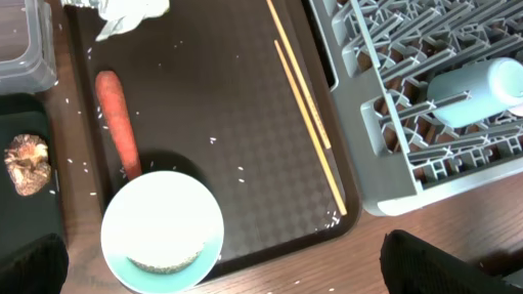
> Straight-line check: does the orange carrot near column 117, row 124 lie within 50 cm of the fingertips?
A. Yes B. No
A
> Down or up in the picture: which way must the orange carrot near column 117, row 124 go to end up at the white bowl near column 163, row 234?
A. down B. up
A
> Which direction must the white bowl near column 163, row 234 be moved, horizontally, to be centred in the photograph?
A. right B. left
A
